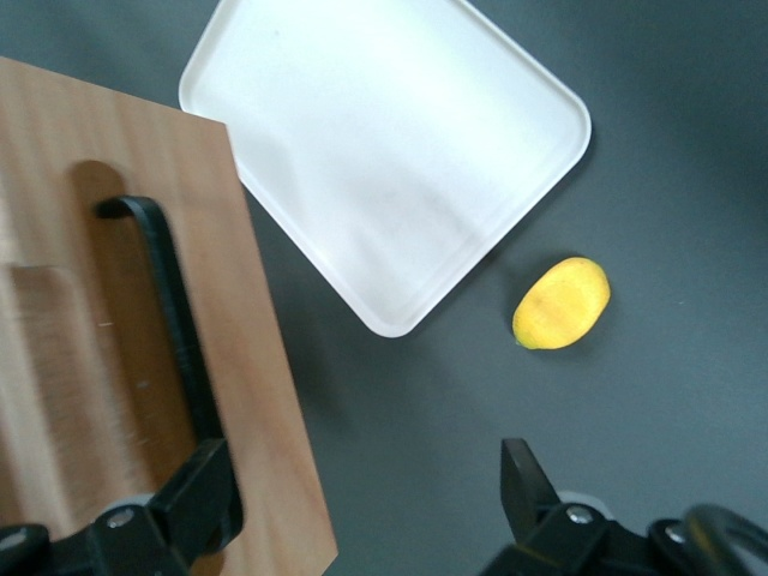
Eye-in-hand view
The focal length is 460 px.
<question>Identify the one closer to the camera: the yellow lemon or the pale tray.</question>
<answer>The yellow lemon</answer>
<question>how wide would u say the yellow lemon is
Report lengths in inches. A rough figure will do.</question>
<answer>2 in</answer>
